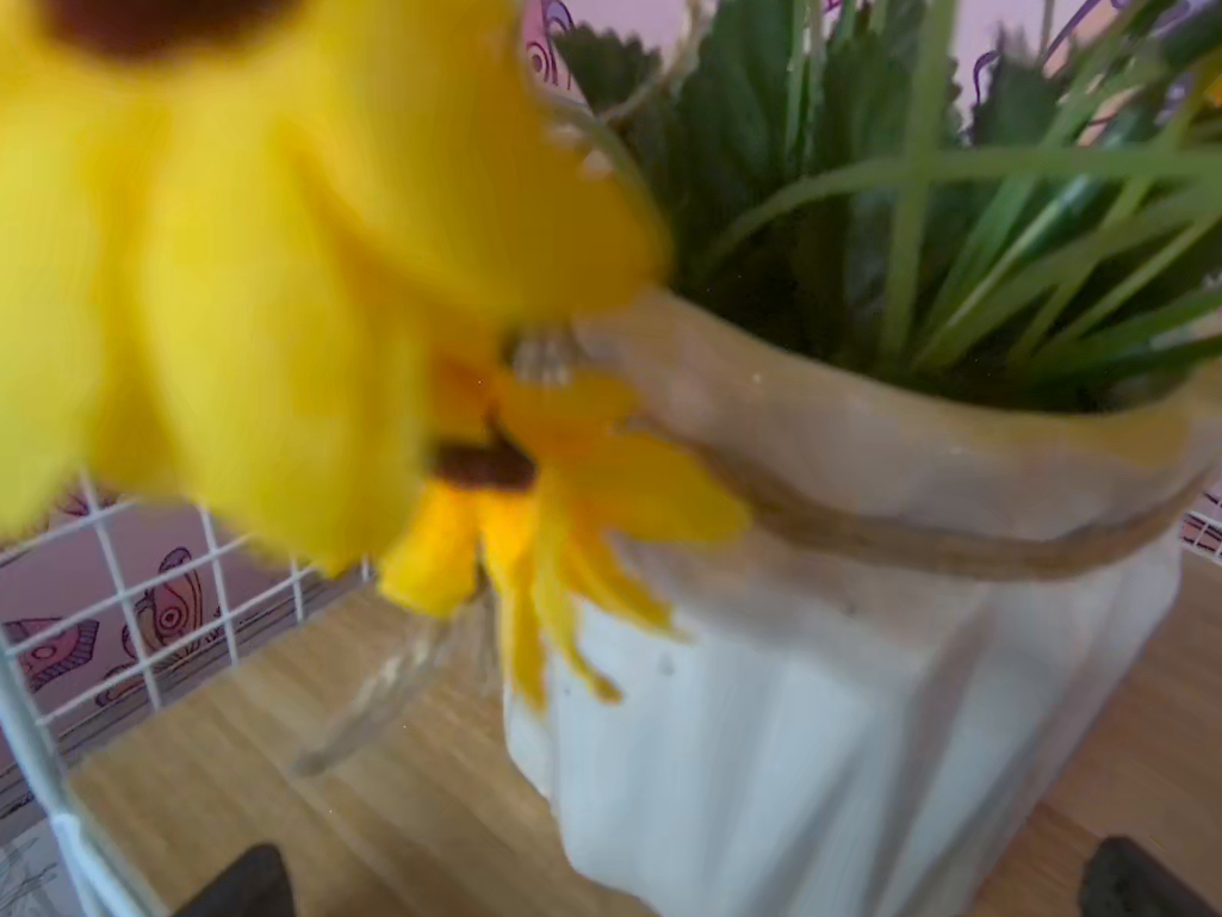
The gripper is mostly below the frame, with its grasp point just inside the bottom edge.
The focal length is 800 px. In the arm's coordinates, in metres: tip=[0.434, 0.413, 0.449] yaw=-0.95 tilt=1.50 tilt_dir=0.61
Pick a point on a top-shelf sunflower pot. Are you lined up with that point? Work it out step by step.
Top-shelf sunflower pot: at (838, 757)
Going straight down, the gripper lands at: (692, 891)
Gap right in the picture: about 0.012 m
Gap up in the picture: about -0.001 m
Picture right, in the arm's axes = (cos(yaw), sin(yaw)) = (cos(-0.95), sin(-0.95)) = (0.582, -0.813)
Picture up, in the arm's axes = (-sin(yaw), cos(yaw)) = (0.813, 0.582)
Move = gap right * picture right + gap up * picture up = 0.012 * (0.582, -0.813) + (-0.001) * (0.813, 0.582) = (0.006, -0.010) m
Target = tip + move = (0.434, 0.413) + (0.006, -0.010) = (0.440, 0.403) m
Length of the move = sqrt(0.006^2 + (-0.010)^2) = 0.012 m
Lined up (within 0.02 m)? 0.012 < 0.02, so yes
